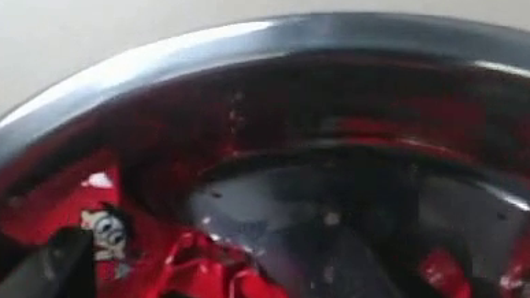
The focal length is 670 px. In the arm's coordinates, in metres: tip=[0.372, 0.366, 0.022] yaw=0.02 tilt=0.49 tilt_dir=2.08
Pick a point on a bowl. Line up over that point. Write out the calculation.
Bowl: pixel (196, 51)
Spot straight below the gripper: (246, 251)
Offset right in the picture ≈ -0.003 m
Offset up in the picture ≈ 0.039 m
Picture right, in the arm's axes = (cos(yaw), sin(yaw)) = (cos(0.02), sin(0.02)) = (1.000, 0.020)
Picture up, in the arm's axes = (-sin(yaw), cos(yaw)) = (-0.020, 1.000)
Move = offset right × picture right + offset up × picture up = -0.003 × (1.000, 0.020) + 0.039 × (-0.020, 1.000) = (-0.004, 0.039) m
New position = tip + move = (0.372, 0.366) + (-0.004, 0.039) = (0.368, 0.405) m
Distance to move = √((-0.004)² + 0.039²) = 0.039 m
Lined up before the move (within 0.02 m)? 0.039 ≥ 0.02, so no
